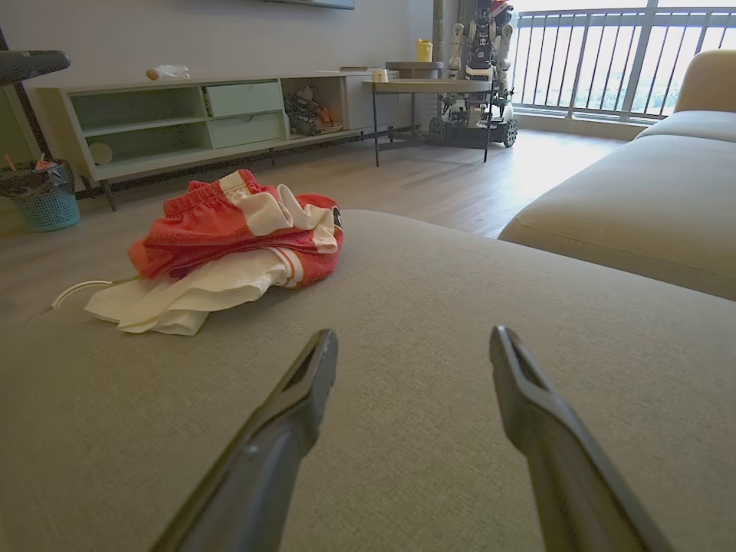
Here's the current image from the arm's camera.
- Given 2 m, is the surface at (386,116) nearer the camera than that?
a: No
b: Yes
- a: No
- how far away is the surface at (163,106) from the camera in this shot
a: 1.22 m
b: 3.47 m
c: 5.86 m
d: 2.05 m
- d: 2.05 m
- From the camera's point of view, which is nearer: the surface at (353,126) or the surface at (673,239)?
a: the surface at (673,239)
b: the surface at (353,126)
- a: the surface at (673,239)
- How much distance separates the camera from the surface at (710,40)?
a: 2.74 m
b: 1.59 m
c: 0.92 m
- a: 2.74 m
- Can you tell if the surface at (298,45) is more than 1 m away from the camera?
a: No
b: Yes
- b: Yes
